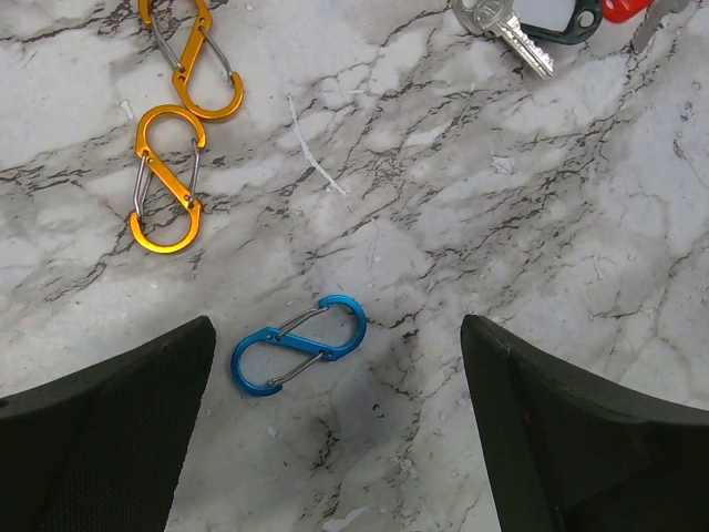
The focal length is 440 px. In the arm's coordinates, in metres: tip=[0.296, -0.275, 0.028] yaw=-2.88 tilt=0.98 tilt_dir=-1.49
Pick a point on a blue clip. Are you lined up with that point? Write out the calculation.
Blue clip: at (269, 335)
Where the gripper would land, going straight down: (328, 324)
Error right in the picture ≈ -0.023 m
Error up in the picture ≈ -0.003 m
Picture right, in the arm's axes = (cos(yaw), sin(yaw)) = (cos(-2.88), sin(-2.88)) = (-0.966, -0.259)
Picture up, in the arm's axes = (-sin(yaw), cos(yaw)) = (0.259, -0.966)
Move = error right · picture right + error up · picture up = -0.023 · (-0.966, -0.259) + (-0.003) · (0.259, -0.966) = (0.021, 0.009) m
Goal = tip + move = (0.296, -0.275) + (0.021, 0.009) = (0.317, -0.266) m
Distance to move = √(0.021² + 0.009²) = 0.023 m
Lined up (within 0.02 m)? 0.023 ≥ 0.02, so no
